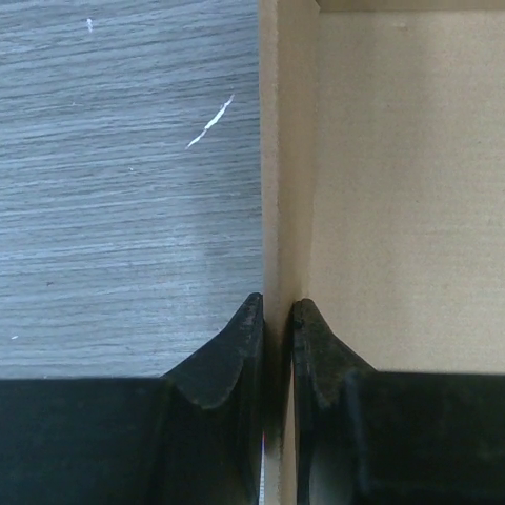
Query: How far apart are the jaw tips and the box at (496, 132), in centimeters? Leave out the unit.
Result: 9.5
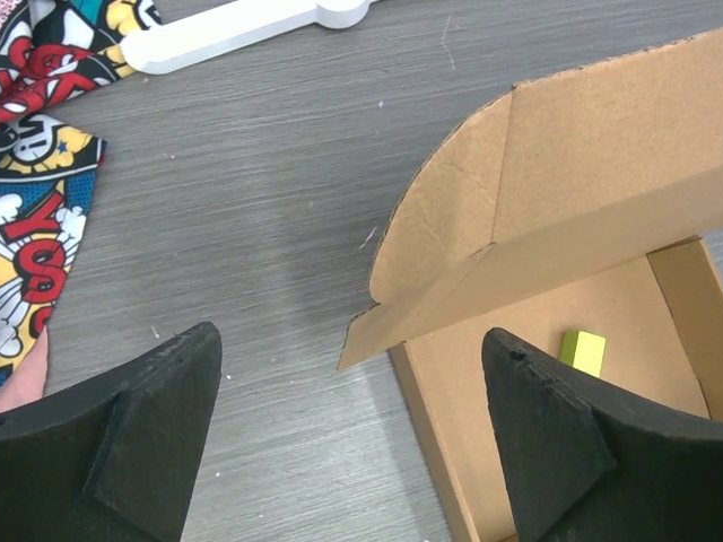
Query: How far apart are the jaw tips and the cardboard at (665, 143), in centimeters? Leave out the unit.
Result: 12.5
